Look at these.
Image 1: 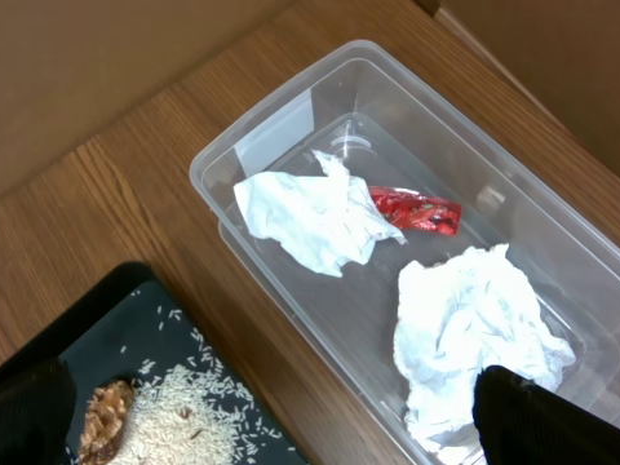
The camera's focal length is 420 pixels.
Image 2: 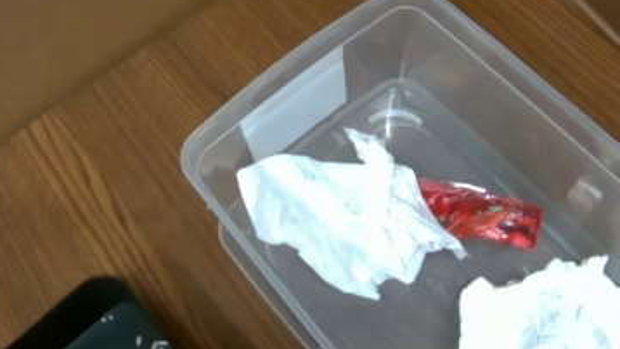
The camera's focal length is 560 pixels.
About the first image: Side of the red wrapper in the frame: right.
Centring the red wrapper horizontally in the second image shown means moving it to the left.
